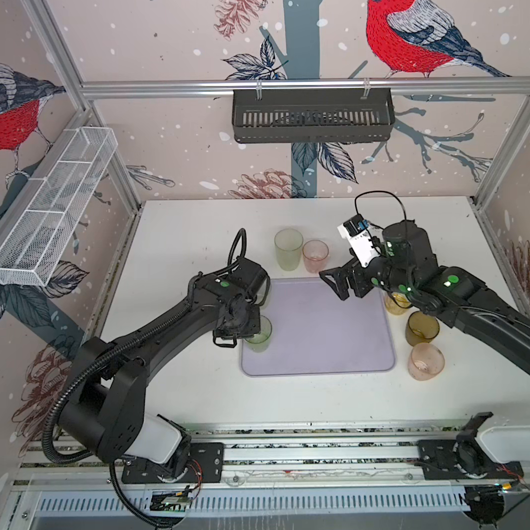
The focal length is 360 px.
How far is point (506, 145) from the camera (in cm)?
108.1
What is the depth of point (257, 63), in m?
0.925
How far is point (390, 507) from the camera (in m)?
0.703
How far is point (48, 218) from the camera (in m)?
0.775
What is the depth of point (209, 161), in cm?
113.3
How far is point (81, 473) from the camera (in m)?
0.740
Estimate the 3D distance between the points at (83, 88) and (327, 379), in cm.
94.8
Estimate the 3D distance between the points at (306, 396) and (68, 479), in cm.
51.1
